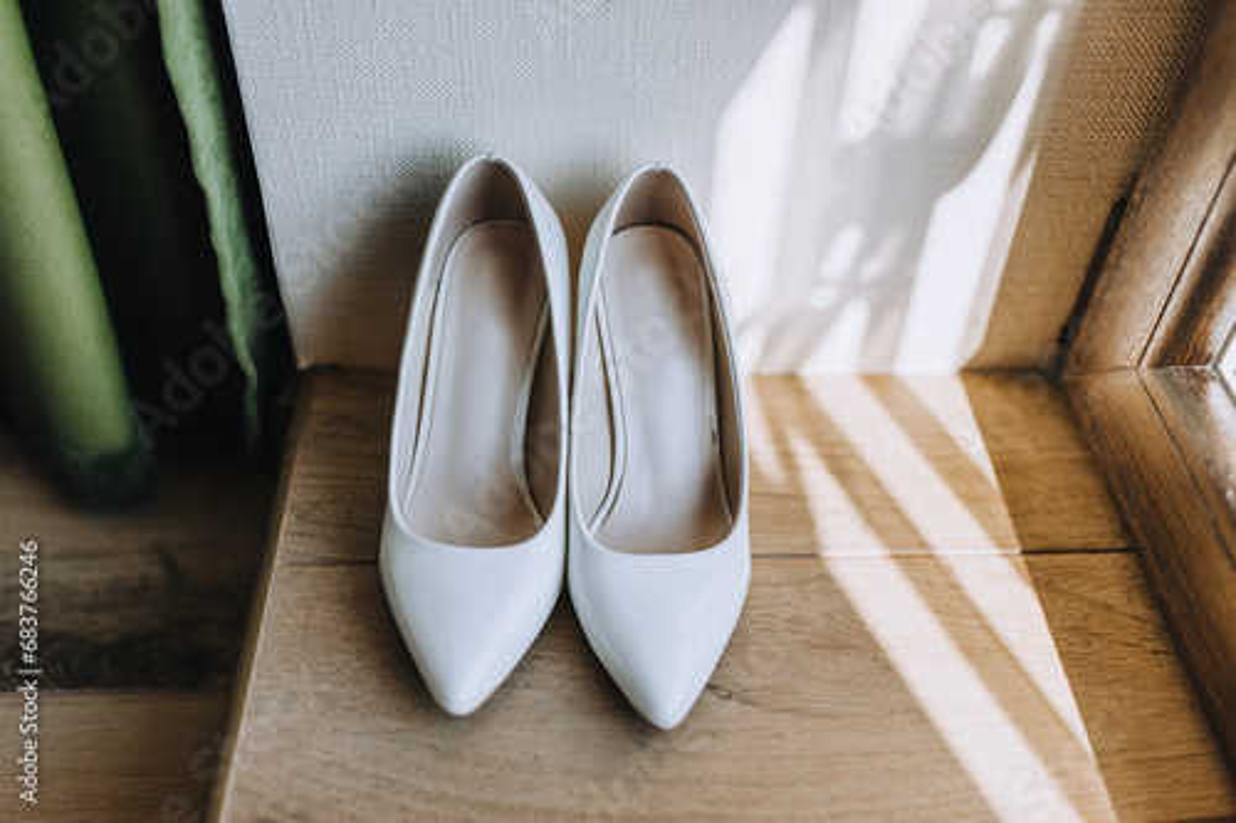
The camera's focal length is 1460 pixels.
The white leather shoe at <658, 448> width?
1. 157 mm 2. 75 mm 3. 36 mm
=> 2
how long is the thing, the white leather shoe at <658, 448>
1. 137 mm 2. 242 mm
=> 2
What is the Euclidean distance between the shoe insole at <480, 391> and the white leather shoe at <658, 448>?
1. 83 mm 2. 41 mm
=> 1
